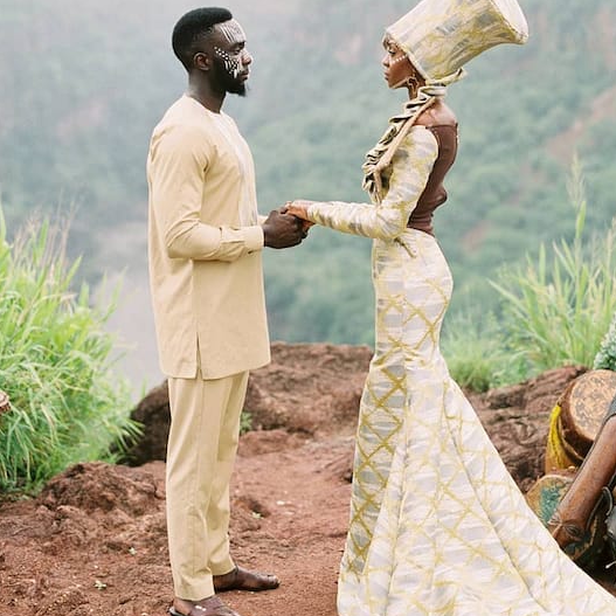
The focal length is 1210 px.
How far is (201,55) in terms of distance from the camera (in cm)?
401

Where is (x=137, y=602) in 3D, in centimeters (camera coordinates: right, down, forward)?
(-62, 107, 442)

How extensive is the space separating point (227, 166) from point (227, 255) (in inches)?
11.7

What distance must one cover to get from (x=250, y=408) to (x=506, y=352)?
225cm

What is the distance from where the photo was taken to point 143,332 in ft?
27.3

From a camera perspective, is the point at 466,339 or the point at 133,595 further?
the point at 466,339

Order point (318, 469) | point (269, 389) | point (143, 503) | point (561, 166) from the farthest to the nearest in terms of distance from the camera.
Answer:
point (561, 166) > point (269, 389) > point (318, 469) > point (143, 503)

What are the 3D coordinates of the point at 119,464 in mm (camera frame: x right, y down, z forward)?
(-1058, 881, 6826)

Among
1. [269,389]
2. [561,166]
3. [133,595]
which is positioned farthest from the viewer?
[561,166]

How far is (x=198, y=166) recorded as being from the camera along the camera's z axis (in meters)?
3.94

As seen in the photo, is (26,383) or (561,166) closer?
(26,383)

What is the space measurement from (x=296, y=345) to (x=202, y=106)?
4868 millimetres

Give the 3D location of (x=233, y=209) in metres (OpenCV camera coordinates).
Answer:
(-0.25, -0.33, 4.09)

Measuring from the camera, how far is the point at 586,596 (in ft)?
13.0

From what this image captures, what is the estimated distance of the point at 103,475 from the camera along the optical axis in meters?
5.73

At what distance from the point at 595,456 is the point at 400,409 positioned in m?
0.94

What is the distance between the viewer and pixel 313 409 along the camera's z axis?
7.64 m

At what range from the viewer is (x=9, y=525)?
212 inches

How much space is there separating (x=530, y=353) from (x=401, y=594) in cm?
418

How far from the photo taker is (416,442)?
154 inches

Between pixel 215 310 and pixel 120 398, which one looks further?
pixel 120 398

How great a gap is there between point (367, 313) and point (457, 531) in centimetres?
818

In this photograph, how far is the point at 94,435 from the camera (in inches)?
258
